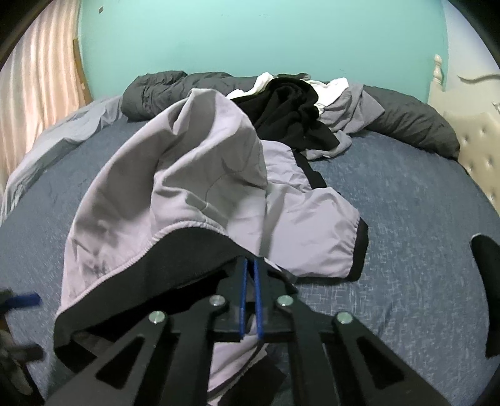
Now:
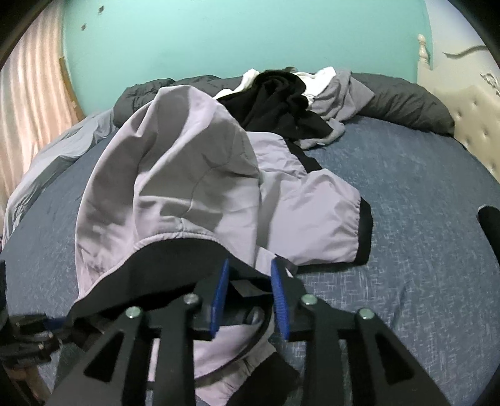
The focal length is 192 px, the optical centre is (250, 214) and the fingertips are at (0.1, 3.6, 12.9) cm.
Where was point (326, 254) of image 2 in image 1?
[322, 269]
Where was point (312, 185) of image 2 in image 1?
[316, 202]
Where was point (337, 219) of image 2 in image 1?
[336, 237]
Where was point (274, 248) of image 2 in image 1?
[275, 258]
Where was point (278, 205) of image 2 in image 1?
[281, 217]
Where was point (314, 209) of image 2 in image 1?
[315, 225]
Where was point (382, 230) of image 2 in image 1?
[376, 250]
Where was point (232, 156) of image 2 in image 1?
[248, 165]
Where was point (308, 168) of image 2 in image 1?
[312, 183]
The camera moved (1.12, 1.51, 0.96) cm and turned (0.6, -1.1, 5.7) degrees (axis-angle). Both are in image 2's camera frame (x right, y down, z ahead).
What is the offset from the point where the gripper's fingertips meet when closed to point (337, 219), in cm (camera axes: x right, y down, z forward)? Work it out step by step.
Same point in image 1: (336, 237)
Lens distortion: too large to triangulate
Estimated depth ≈ 21.2 cm
Right of the camera ≈ 10.4 cm
Down from the camera ≈ 0.6 cm
From the fingertips = (right, down, depth) - fingertips = (10.4, 0.6, 21.2) - (0.1, 3.6, 12.9) = (10.3, -3.0, 8.3) cm
Between the fingers? no
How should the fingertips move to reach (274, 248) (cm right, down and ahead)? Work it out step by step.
Same point in image 1: (275, 258)
Lens distortion: too large to triangulate
Estimated depth ≈ 21.9 cm
Right of the camera = (x - centre x) * depth / focal length = (274 - 250) * 21.9 / 192 = 2.7 cm
Down from the camera = (y - centre y) * depth / focal length = (248 - 214) * 21.9 / 192 = 3.9 cm
From the fingertips = (right, down, depth) - fingertips = (2.7, 3.9, 21.9) - (0.1, 3.6, 12.9) = (2.6, 0.3, 9.0) cm
Between the fingers? no
